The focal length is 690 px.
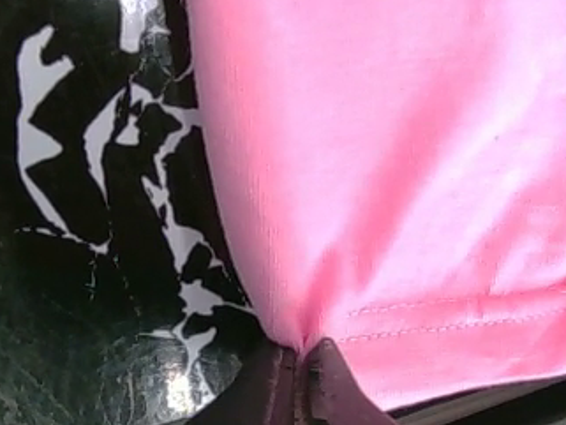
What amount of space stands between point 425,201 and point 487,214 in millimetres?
17

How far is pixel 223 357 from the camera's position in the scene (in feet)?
0.48

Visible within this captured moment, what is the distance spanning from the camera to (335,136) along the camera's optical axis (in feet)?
0.43

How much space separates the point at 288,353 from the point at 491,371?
0.182 feet

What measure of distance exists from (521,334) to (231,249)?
0.07m

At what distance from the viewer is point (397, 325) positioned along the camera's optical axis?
151 mm

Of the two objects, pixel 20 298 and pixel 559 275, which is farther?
pixel 559 275

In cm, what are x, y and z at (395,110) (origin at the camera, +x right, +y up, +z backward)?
(2.2, 1.9, -13.2)

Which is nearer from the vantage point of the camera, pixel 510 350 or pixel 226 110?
pixel 226 110

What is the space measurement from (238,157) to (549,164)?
0.233ft

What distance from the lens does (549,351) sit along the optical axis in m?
0.16

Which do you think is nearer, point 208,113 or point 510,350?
point 208,113

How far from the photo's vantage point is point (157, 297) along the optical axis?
135 millimetres

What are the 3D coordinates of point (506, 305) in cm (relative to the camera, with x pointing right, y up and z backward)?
(5.2, -2.2, -15.7)

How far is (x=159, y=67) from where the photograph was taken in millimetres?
117

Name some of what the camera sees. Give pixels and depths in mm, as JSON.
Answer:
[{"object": "hem", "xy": [521, 325], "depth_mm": 159}]

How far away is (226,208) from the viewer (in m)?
0.13

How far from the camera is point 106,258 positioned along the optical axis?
12.7 cm
